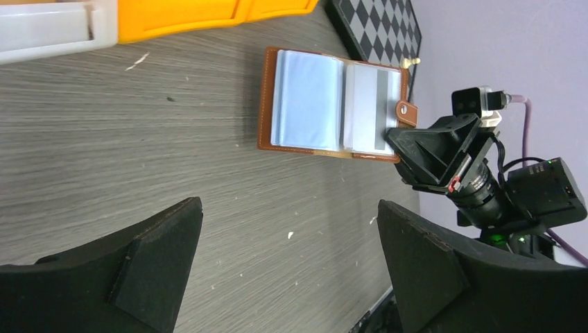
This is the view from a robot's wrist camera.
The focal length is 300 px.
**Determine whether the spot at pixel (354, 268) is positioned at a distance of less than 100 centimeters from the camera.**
yep

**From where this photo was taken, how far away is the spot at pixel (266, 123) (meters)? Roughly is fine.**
0.29 meters

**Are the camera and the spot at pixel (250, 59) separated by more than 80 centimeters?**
nope

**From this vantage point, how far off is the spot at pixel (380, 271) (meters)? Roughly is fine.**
0.56 meters

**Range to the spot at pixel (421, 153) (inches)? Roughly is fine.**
13 inches

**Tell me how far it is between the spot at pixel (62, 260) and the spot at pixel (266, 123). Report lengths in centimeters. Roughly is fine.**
23 centimeters

